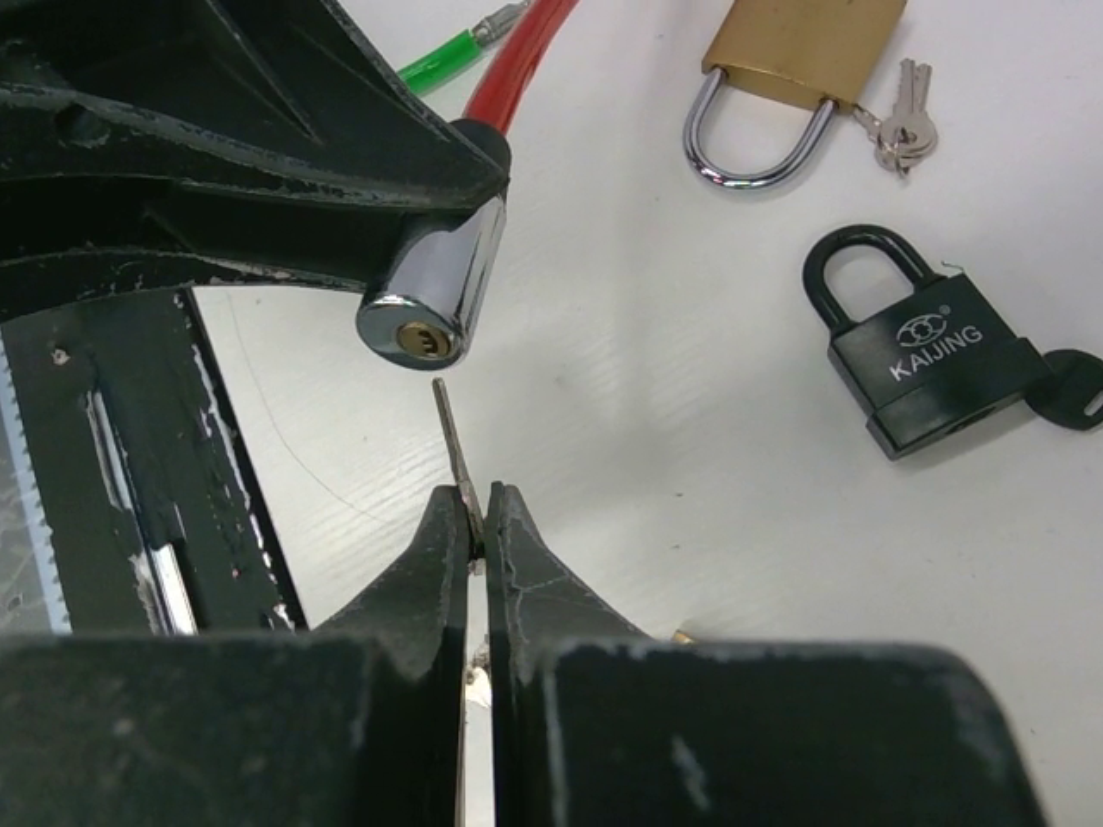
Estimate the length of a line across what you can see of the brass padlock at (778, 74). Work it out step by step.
True span ≈ 6.4 cm
Edges: (714, 41), (847, 111)
Span in pixels = √((847 − 714)² + (111 − 41)²) = 150 px
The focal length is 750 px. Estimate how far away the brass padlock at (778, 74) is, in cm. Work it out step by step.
Depth = focal length × true span ÷ span in pixels = 750 × 6.4 ÷ 150 = 32.0 cm
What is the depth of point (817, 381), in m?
0.29
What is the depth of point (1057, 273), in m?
0.28
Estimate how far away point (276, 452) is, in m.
0.36
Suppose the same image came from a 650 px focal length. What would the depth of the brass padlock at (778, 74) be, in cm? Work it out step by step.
Depth = focal length × true span ÷ span in pixels = 650 × 6.4 ÷ 150 = 27.7 cm
